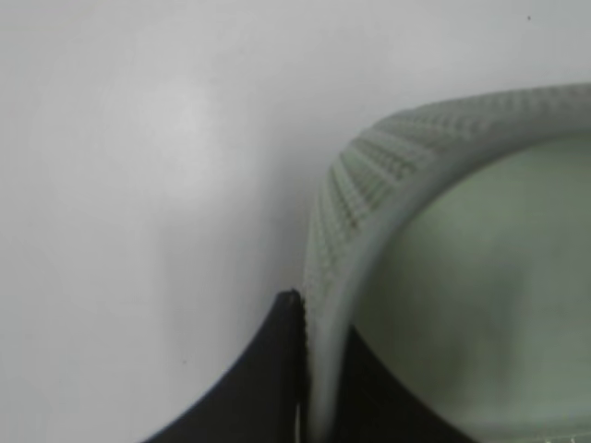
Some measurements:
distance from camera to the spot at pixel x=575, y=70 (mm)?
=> Maybe 213mm.
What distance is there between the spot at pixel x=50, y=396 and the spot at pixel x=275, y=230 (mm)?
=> About 137mm, straight-line.
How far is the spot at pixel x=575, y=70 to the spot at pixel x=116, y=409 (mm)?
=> It comes to 275mm.
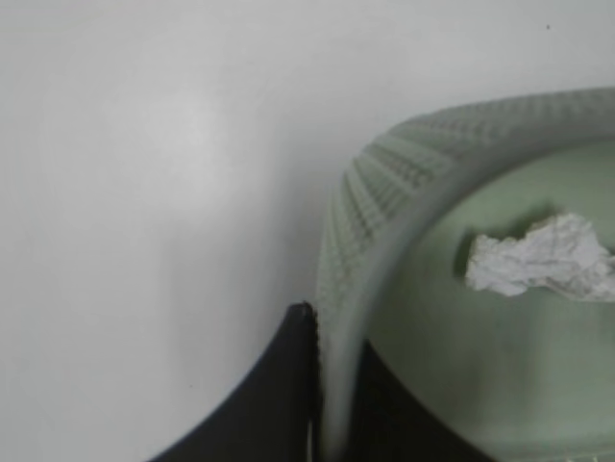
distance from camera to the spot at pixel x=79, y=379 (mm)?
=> Maybe 221mm.
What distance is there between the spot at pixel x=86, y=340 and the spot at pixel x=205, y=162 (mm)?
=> About 99mm, straight-line.
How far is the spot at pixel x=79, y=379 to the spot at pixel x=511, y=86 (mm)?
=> It comes to 238mm.
